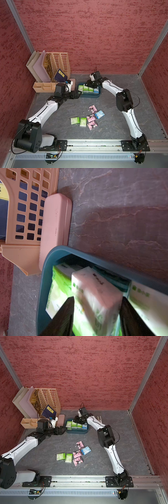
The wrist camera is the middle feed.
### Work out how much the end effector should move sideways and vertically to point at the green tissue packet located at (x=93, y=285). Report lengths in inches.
0.1 inches left, then 0.6 inches up

